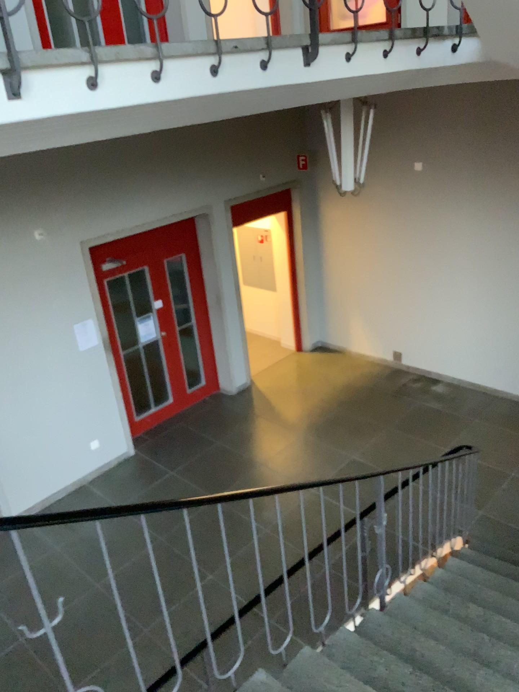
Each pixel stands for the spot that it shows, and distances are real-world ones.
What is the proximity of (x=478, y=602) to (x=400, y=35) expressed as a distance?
330 cm

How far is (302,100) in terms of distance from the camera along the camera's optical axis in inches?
119

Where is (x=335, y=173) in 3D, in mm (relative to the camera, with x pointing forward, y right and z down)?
(4926, 654, -1406)

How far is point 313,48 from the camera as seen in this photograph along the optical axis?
274 cm

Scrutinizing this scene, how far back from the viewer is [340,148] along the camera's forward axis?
4.78m

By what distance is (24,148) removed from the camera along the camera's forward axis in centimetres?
219

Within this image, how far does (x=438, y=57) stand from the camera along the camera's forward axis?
3.24 metres

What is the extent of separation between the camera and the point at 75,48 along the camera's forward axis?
1.98 meters

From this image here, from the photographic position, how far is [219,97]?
251cm

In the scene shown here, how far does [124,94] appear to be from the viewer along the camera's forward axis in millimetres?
2178

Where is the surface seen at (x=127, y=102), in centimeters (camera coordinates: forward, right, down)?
(219, -50, -89)

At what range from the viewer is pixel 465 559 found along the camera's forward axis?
416 cm

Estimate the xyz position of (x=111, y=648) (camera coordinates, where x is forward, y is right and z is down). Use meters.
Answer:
(4.08, -1.04, 2.19)

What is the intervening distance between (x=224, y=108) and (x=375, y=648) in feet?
8.78
